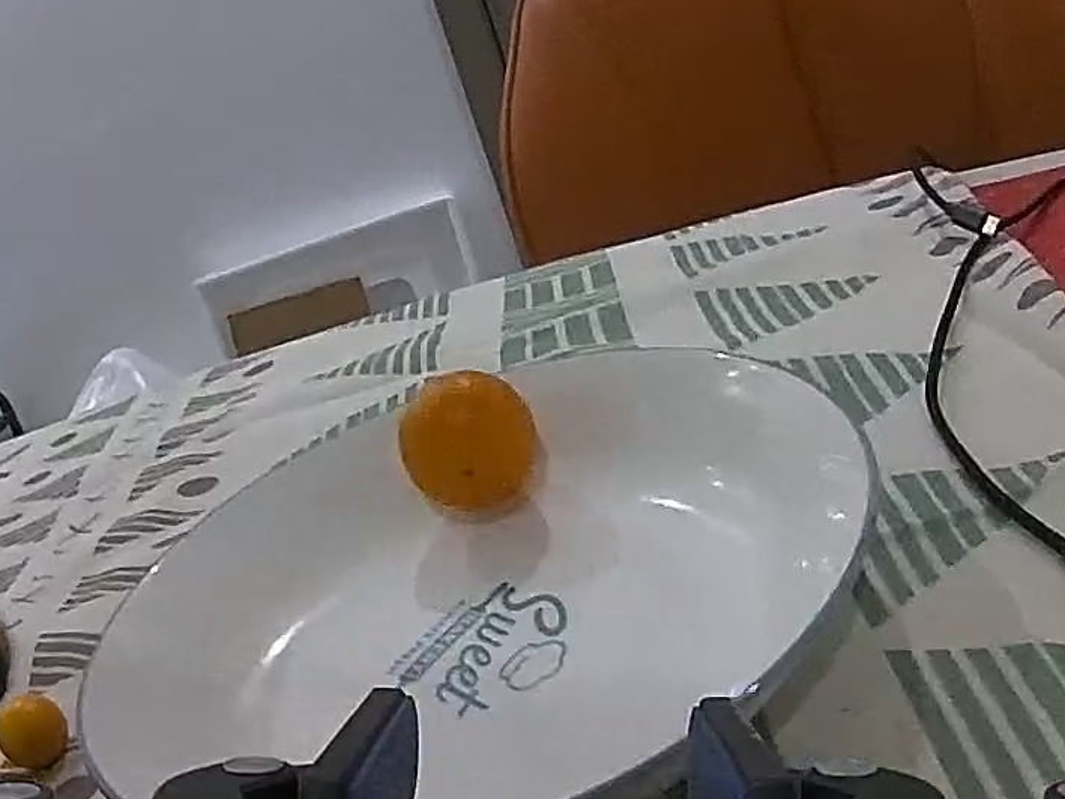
| the small round orange fruit at pixel (469, 443) physical width | 4.2 centimetres |
| estimated depth of the white plate | 30.7 centimetres |
